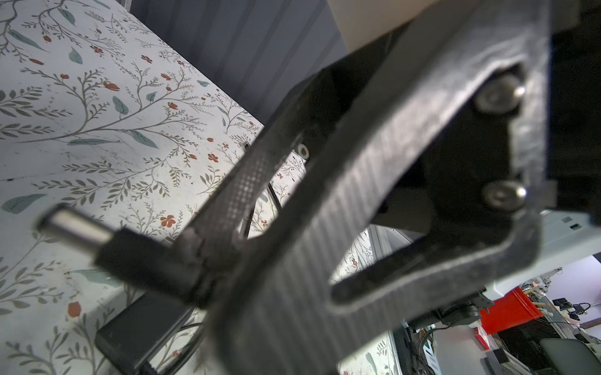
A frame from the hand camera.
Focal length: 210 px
Query: How far does point [247, 120] lie from the point of view of this shot? (Unit: centimeters) Tell me briefly.
Result: Estimated at 47.2 centimetres.
Query: depth of point [62, 156]
(Unit: centimeters) Answer in a sentence.
Result: The camera is 19.7 centimetres from point [62, 156].
Query: Could you estimate how far point [334, 70] is from the camera? (Unit: centimeters) Answer in a sentence.
Result: I'd estimate 8.4 centimetres.
